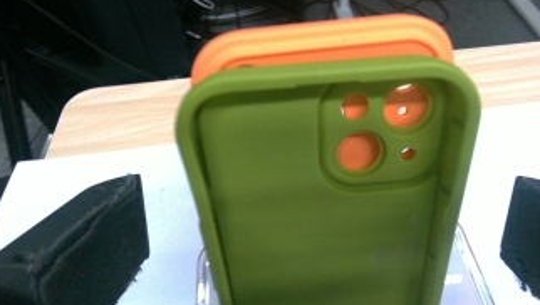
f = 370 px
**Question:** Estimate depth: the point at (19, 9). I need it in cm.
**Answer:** about 99.9 centimetres

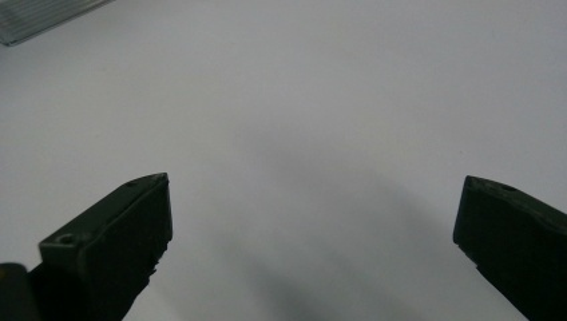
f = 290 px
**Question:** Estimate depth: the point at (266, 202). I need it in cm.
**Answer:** about 15.3 centimetres

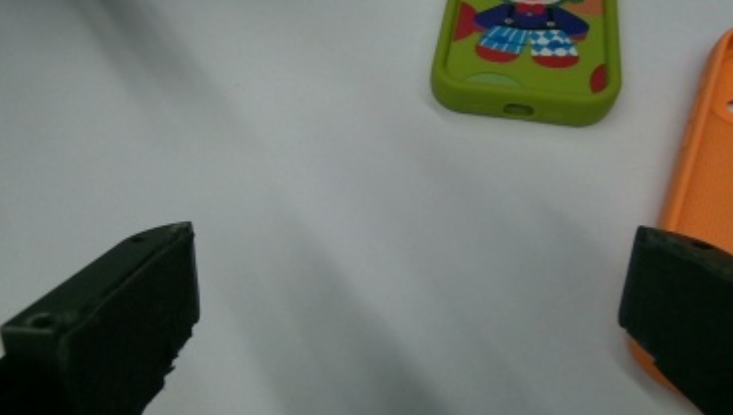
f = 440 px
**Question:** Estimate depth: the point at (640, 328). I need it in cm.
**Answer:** about 8.2 centimetres

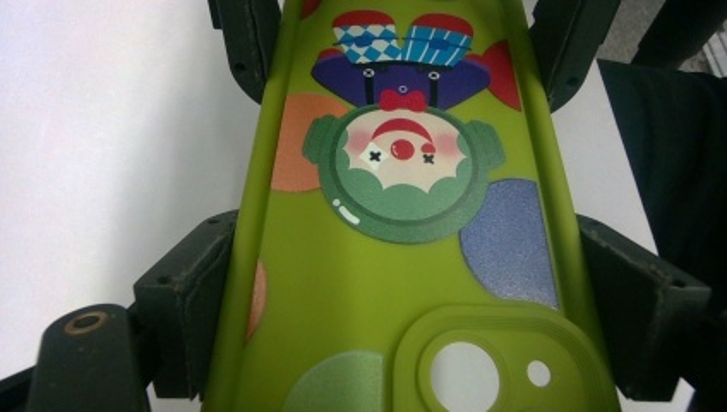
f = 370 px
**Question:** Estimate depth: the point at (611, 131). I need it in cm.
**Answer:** about 18.5 centimetres

